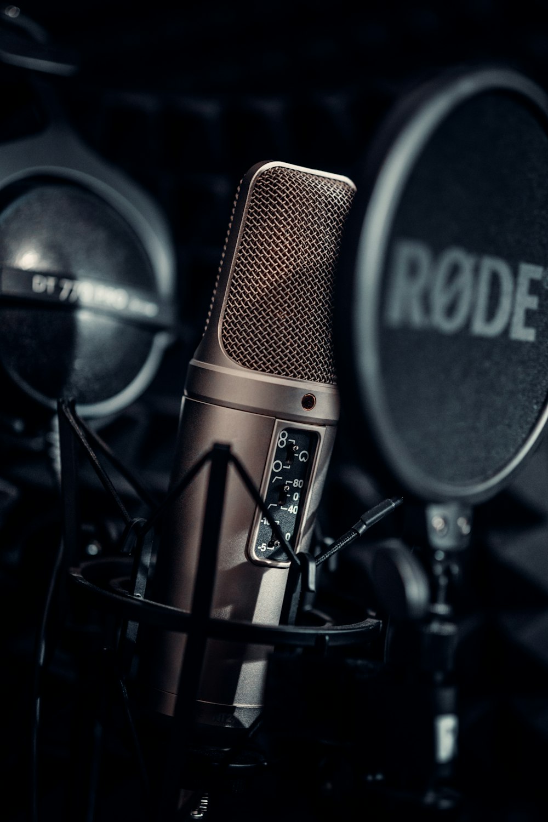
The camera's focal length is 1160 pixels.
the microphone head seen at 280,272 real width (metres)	0.041
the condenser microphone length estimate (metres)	0.200
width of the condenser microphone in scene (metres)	0.055
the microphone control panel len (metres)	0.049
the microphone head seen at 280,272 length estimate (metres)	0.075
